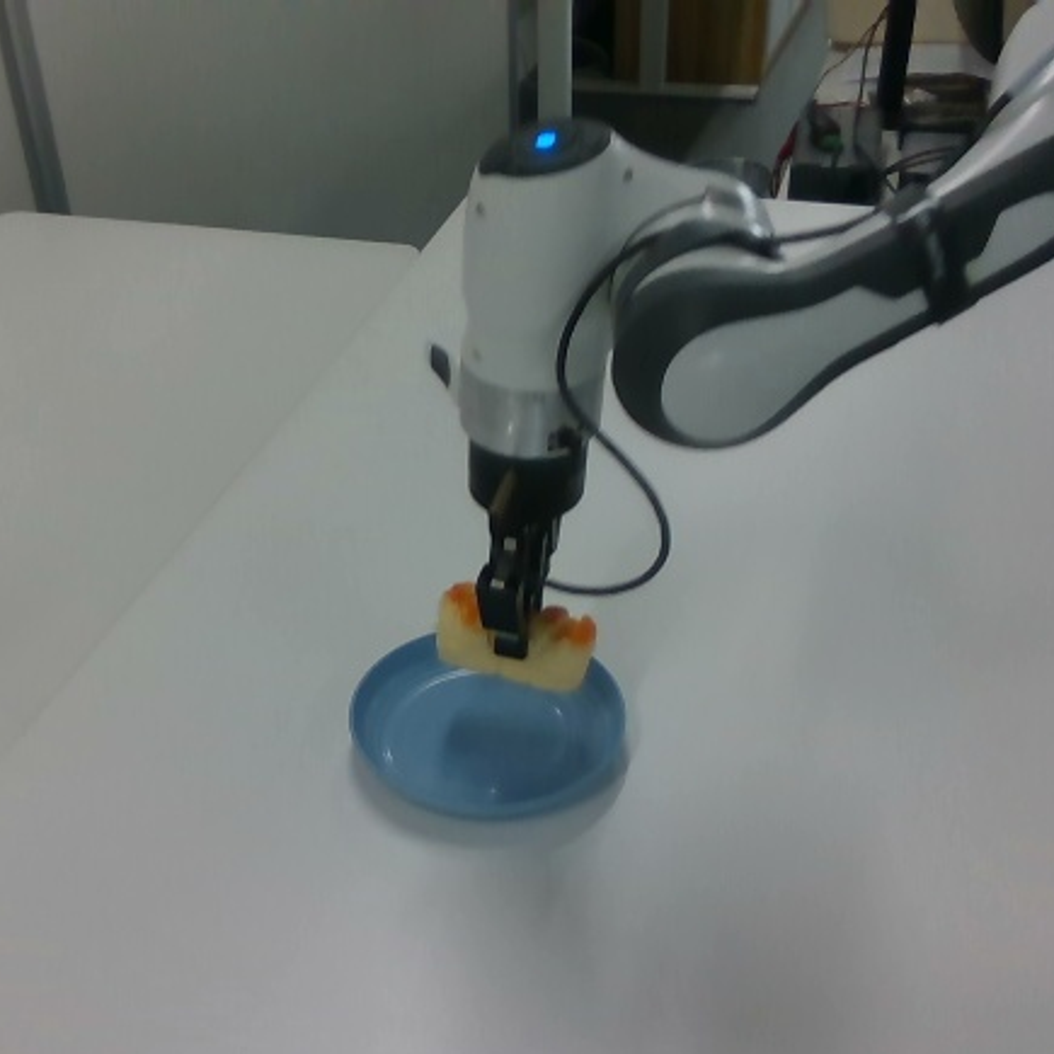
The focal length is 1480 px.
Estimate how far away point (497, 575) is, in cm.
91.4
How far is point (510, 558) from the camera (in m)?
0.919
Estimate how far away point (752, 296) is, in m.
0.720
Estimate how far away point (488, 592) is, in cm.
92.0
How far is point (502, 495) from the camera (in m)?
0.902
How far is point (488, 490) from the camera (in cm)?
90.7
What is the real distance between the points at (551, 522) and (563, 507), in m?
0.051
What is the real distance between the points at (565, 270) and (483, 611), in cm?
24.2
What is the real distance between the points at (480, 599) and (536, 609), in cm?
11.0
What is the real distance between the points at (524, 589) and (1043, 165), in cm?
39.7
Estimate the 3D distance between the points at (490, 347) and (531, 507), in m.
0.114
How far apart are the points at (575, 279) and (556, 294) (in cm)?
1.3
